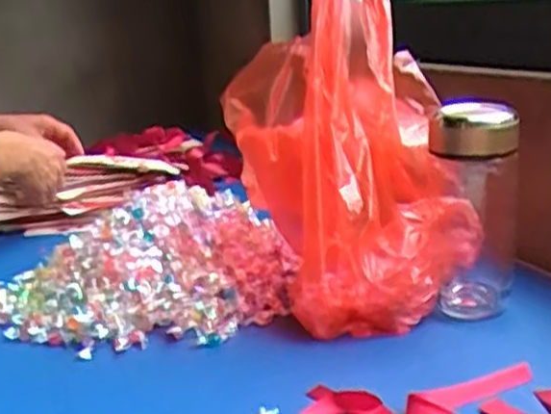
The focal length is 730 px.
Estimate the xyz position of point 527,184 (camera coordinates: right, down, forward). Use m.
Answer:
(0.261, -0.023, 0.754)

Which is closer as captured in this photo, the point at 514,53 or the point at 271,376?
the point at 271,376

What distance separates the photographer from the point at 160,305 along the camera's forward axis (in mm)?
686

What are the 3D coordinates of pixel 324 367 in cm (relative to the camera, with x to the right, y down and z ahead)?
(4.5, 14.6, 66.3)

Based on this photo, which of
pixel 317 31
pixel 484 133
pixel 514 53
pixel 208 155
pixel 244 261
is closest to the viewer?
pixel 484 133

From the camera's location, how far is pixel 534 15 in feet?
2.879

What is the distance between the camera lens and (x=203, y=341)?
0.654m

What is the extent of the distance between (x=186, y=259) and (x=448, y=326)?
0.263 m

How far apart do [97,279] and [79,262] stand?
0.045 metres

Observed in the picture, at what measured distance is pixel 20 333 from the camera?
0.687 metres

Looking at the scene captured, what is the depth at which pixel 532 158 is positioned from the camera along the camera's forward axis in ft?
2.463

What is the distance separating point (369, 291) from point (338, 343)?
0.210ft

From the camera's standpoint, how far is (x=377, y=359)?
2.173 feet

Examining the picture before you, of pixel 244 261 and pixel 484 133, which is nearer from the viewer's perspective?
pixel 484 133

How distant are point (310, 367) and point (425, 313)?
0.379 ft

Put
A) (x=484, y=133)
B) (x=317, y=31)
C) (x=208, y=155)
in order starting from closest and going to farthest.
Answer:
1. (x=484, y=133)
2. (x=317, y=31)
3. (x=208, y=155)

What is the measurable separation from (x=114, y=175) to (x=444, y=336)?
0.603m

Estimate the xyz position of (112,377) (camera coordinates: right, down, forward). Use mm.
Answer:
(-147, 154, 659)

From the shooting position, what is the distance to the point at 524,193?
2.491 ft

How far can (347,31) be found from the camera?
0.683 metres

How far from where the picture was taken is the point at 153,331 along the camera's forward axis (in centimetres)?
67.3

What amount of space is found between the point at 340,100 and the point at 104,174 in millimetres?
525

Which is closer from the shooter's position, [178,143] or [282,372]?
[282,372]
